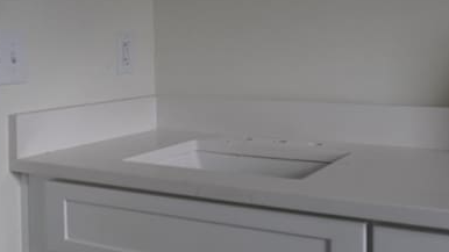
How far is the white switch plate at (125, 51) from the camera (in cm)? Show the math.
Endpoints: (125, 33), (125, 73)
True size ~ 12.1 cm
Size in the image = 73 - 33 = 40 px
Focal length ~ 590 px
Depth = focal length * true size / size in the image = 590 * 12.1 / 40 = 178.5 cm
